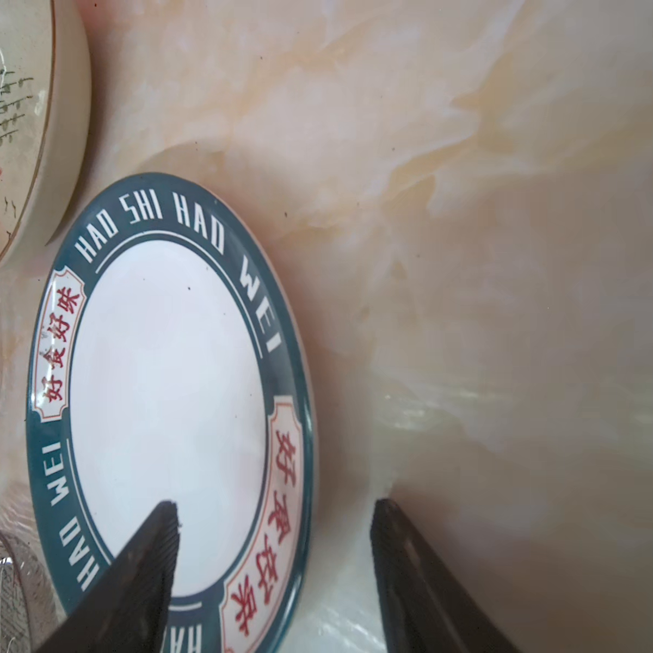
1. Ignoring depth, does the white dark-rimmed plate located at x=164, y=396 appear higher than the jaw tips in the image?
Yep
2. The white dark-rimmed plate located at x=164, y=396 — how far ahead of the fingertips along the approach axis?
2.3 inches
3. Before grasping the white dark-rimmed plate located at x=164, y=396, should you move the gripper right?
Nope
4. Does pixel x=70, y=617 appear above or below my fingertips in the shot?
Below
